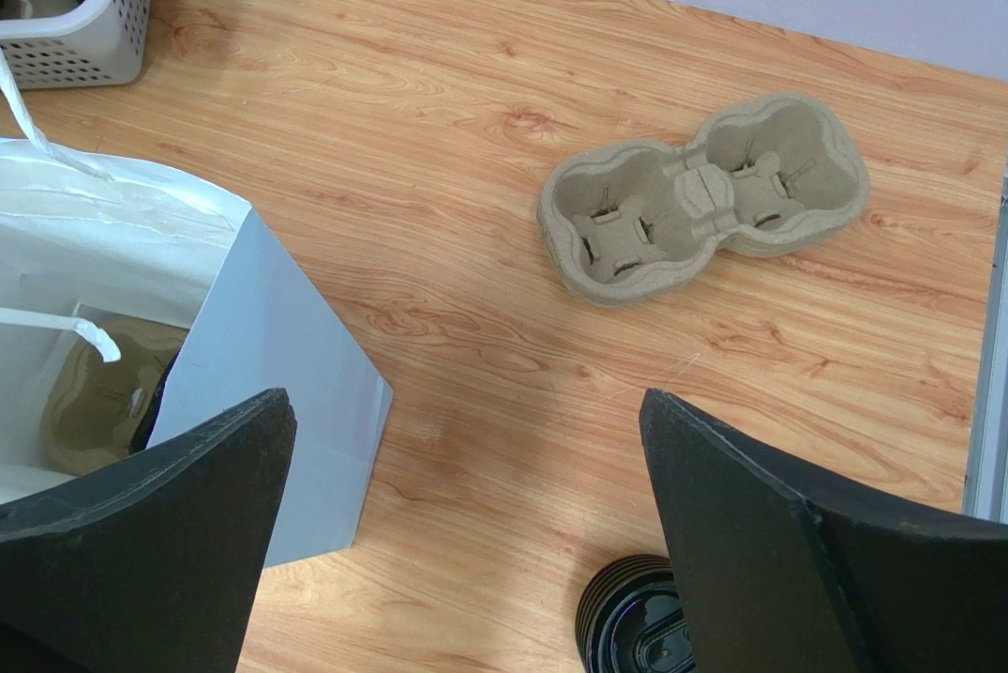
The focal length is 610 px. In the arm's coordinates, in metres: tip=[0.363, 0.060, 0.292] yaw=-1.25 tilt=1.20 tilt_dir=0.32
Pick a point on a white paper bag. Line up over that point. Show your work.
White paper bag: pixel (32, 226)
Where the gripper would land: (476, 487)
Offset right in the picture ≈ -0.183 m
Offset up in the picture ≈ 0.092 m
Picture right, in the arm's axes = (cos(yaw), sin(yaw)) = (cos(-1.25), sin(-1.25)) = (0.315, -0.949)
Picture up, in the arm's axes = (-sin(yaw), cos(yaw)) = (0.949, 0.315)
Move = offset right × picture right + offset up × picture up = -0.183 × (0.315, -0.949) + 0.092 × (0.949, 0.315) = (0.030, 0.203) m
New position = tip + move = (0.363, 0.060) + (0.030, 0.203) = (0.393, 0.263) m
Length of the move = √(0.030² + 0.203²) = 0.205 m
Lined up before moving (within 0.02 m)? 0.205 ≥ 0.02, so no
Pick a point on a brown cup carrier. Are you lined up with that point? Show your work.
Brown cup carrier: pixel (753, 191)
Where the gripper would land: (476, 487)
Offset right in the picture ≈ 0.205 m
Offset up in the picture ≈ 0.205 m
Picture right, in the arm's axes = (cos(yaw), sin(yaw)) = (cos(-1.25), sin(-1.25)) = (0.315, -0.949)
Picture up, in the arm's axes = (-sin(yaw), cos(yaw)) = (0.949, 0.315)
Move = offset right × picture right + offset up × picture up = 0.205 × (0.315, -0.949) + 0.205 × (0.949, 0.315) = (0.259, -0.130) m
New position = tip + move = (0.363, 0.060) + (0.259, -0.130) = (0.622, -0.070) m
Length of the move = √(0.259² + (-0.130)²) = 0.290 m
Lined up (within 0.02 m)? 0.290 ≥ 0.02, so no
